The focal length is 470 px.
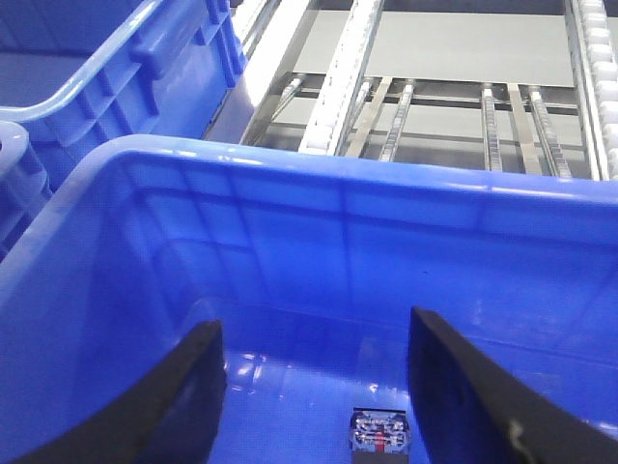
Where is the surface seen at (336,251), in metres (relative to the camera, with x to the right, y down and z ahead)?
(0.019, 0.019, 0.290)

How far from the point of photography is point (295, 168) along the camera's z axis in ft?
0.81

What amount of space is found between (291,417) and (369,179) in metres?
0.18

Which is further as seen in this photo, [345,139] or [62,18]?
[62,18]

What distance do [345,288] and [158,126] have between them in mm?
226

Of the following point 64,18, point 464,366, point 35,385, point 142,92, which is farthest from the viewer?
point 64,18

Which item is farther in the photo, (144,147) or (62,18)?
(62,18)

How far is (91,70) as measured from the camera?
330 millimetres

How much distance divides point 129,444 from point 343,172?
18.9 centimetres

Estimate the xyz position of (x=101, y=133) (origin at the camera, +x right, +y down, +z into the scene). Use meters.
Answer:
(-0.151, -0.064, 0.354)

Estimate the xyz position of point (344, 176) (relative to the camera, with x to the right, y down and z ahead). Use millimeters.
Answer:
(19, -23, 241)

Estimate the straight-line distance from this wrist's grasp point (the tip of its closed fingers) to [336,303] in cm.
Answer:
22.7

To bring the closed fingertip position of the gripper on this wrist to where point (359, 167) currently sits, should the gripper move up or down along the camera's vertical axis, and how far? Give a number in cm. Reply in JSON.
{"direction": "up", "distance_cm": 5.9}

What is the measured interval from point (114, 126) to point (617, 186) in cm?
32.9

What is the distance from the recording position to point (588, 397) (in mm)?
312

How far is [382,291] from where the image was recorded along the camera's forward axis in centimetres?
31.3

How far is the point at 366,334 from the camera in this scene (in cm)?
35.2

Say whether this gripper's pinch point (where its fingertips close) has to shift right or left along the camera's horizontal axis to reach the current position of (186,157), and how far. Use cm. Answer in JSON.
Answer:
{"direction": "left", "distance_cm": 6.9}

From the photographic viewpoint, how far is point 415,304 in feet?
1.03

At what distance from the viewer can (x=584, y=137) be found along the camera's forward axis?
498 millimetres

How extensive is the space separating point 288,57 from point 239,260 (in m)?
0.36

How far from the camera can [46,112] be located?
0.30 meters

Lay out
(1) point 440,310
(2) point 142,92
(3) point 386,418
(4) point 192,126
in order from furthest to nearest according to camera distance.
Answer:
(4) point 192,126, (2) point 142,92, (1) point 440,310, (3) point 386,418

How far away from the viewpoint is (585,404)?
1.016ft

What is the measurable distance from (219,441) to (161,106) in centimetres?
27.6

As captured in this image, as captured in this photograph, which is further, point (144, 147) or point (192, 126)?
point (192, 126)

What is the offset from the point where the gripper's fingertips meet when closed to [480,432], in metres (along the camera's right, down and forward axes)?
(0.024, 0.000, -0.043)
